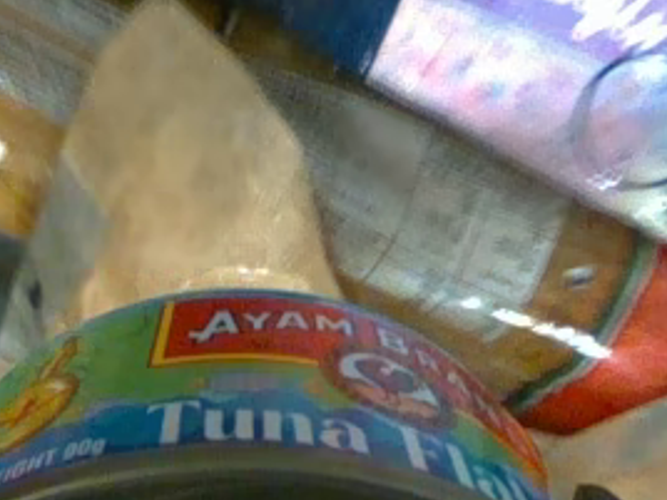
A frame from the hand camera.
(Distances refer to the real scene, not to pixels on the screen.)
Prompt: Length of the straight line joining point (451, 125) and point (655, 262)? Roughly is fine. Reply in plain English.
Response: Going straight from point (451, 125) to point (655, 262) covers 0.05 m.

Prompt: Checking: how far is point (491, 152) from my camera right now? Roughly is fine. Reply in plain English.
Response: The depth of point (491, 152) is 0.18 m.

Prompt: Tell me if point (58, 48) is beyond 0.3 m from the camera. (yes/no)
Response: No

